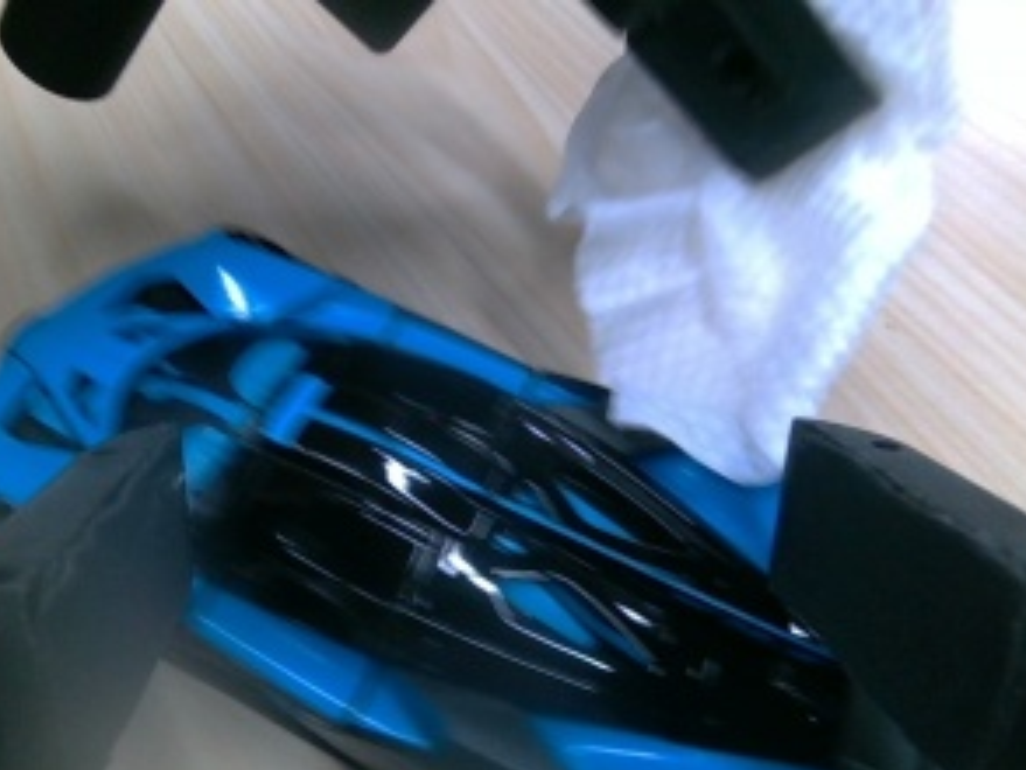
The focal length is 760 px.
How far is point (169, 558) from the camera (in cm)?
8.3
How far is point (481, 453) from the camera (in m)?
0.10
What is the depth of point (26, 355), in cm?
13.0
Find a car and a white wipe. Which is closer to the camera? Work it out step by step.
Car: at (481, 603), depth ≈ 9.3 cm
White wipe: at (737, 271), depth ≈ 11.8 cm
Comparison: 9.3 < 11.8
Answer: car
